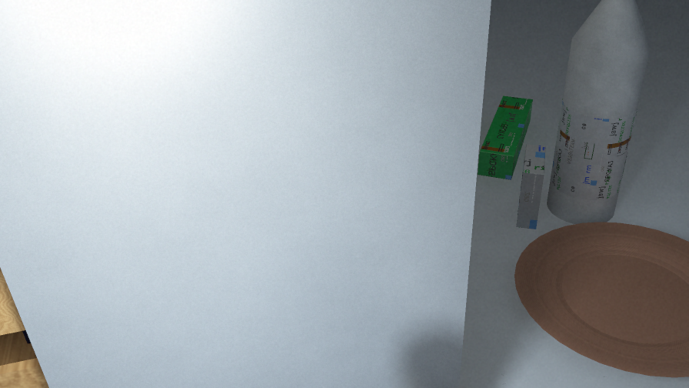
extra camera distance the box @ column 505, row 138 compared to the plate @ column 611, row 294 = 23.9 centimetres.
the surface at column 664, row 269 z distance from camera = 79.2 centimetres.
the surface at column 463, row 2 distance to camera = 36.5 centimetres.
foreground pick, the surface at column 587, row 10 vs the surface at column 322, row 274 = The surface at column 322, row 274.
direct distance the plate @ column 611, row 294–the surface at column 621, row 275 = 4.0 centimetres.
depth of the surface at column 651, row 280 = 77.6 centimetres.
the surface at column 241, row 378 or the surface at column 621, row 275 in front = The surface at column 241, row 378.
